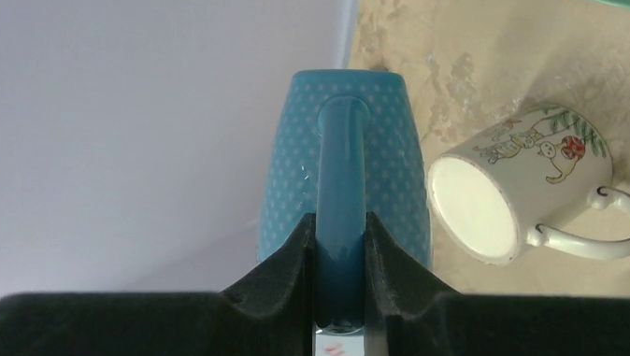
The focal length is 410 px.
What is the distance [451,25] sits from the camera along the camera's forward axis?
1.301 feet

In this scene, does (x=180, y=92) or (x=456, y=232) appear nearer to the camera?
(x=456, y=232)

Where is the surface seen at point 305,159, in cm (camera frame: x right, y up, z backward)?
(-0.3, 0.7, -15.6)

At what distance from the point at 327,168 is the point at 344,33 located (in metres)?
0.515

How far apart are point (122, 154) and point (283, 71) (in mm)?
250

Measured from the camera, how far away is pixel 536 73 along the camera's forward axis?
33.2cm

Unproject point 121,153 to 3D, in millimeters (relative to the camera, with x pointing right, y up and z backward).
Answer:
(-259, 33, -562)

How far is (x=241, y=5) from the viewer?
1.556 ft

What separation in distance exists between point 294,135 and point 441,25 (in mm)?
318

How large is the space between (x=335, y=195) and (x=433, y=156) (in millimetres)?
427

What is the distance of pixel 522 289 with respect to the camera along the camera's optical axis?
47.3 centimetres

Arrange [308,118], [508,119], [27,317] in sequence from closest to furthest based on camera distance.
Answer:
1. [27,317]
2. [308,118]
3. [508,119]

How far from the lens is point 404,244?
0.147m

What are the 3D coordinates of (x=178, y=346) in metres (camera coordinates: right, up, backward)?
(-0.011, -0.013, -0.033)

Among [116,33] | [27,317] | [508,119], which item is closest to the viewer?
[27,317]

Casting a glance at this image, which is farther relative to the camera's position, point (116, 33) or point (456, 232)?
point (116, 33)

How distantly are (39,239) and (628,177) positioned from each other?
72.4 centimetres

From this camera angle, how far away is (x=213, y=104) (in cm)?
58.0

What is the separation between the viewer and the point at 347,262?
113mm

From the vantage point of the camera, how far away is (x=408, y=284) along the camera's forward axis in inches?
3.17

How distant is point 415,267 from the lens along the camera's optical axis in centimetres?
9.0
